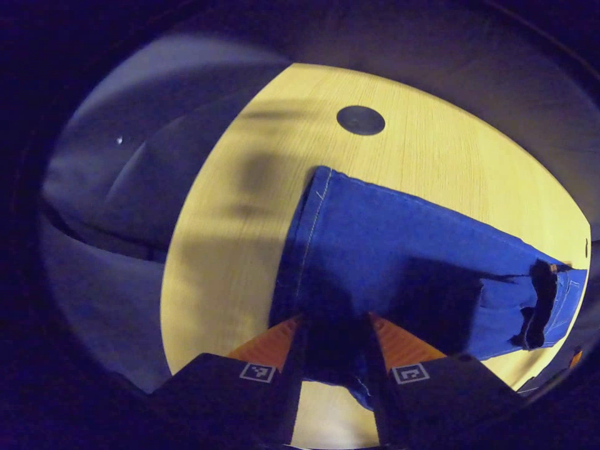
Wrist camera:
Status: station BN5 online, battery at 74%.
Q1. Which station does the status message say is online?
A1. BN5

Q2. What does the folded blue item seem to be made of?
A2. Denim fabric

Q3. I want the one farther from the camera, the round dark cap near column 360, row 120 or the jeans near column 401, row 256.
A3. Measured from the camera, the farther of the round dark cap near column 360, row 120 and the jeans near column 401, row 256 is the round dark cap.

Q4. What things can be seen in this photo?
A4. Table, blue jeans, round dark disc, gripper fingers

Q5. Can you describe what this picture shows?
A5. A gripper with two orange-tipped fingers is held over a piece of blue clothing laid on a light wood-look table, seen through a wide, round lens.

